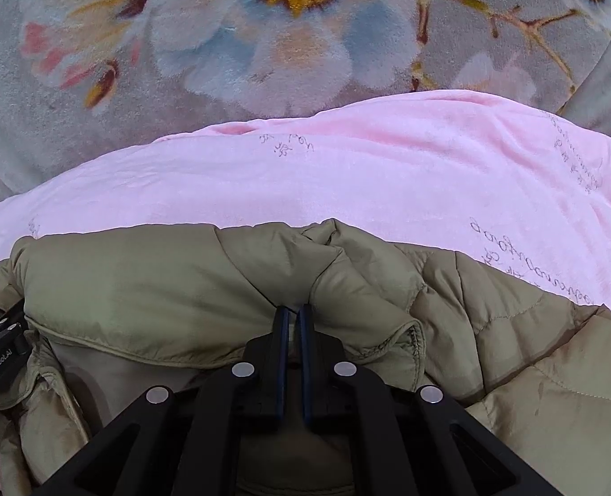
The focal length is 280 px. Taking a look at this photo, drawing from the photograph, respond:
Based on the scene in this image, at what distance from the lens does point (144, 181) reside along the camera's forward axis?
163 mm

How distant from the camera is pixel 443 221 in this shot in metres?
0.135

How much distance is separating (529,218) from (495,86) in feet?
0.549

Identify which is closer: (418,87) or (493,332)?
(493,332)

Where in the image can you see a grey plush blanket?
(50,118)

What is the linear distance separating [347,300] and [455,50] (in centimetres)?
24.9

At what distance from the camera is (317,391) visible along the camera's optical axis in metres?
0.066

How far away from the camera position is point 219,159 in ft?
0.568

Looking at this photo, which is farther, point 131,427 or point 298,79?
point 298,79

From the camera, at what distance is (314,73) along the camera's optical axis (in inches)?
8.24

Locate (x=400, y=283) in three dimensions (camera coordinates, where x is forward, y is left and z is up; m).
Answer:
(0.105, -0.038, -0.014)

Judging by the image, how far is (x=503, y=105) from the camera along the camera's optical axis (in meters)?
0.181

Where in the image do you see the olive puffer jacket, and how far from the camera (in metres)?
(496,350), 0.087 metres

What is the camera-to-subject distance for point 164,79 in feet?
0.619

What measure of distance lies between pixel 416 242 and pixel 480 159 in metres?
0.104

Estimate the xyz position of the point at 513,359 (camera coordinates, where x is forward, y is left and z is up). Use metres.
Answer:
(0.083, -0.085, -0.045)

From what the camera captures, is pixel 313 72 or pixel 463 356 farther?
pixel 313 72

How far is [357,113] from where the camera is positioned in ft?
0.645

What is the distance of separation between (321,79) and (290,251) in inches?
7.36
